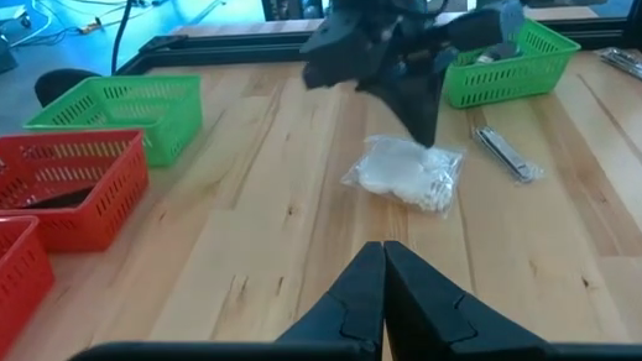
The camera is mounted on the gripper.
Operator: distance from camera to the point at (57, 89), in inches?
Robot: 21.8 inches
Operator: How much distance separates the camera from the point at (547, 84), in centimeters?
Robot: 44.3 centimeters
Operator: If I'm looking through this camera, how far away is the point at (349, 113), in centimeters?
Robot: 47.5 centimeters
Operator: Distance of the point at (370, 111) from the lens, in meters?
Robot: 0.472 meters
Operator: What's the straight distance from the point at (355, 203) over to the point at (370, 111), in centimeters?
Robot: 15.7 centimeters
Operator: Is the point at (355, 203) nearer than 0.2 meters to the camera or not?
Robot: no
